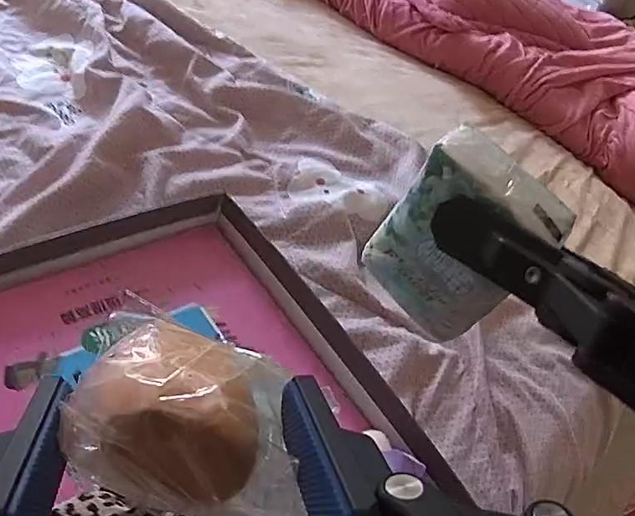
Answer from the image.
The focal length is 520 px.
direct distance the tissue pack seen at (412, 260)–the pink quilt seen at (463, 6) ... 731 millimetres
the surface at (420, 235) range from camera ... 175 millimetres
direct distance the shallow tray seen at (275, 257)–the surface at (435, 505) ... 279 millimetres
